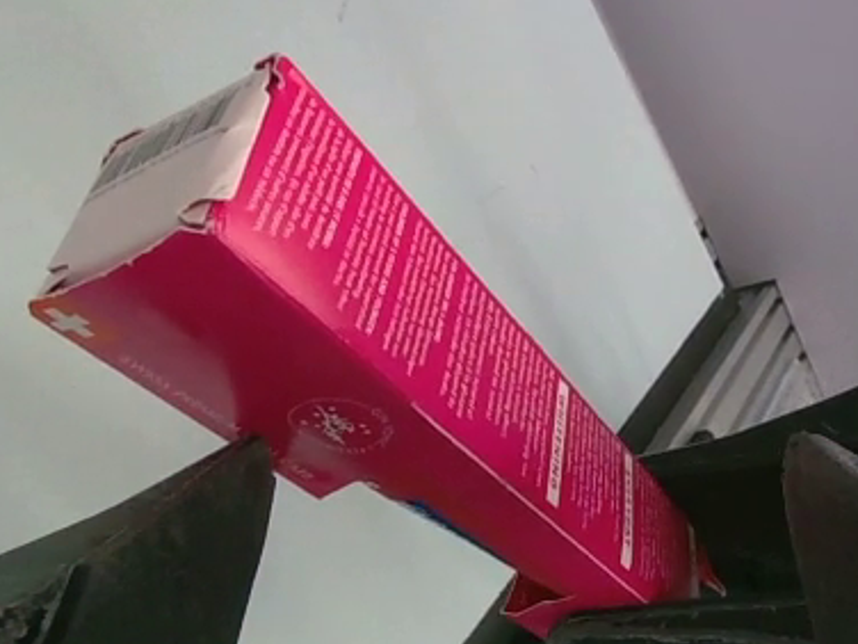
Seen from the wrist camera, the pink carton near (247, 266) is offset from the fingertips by 1.3 inches to the left.
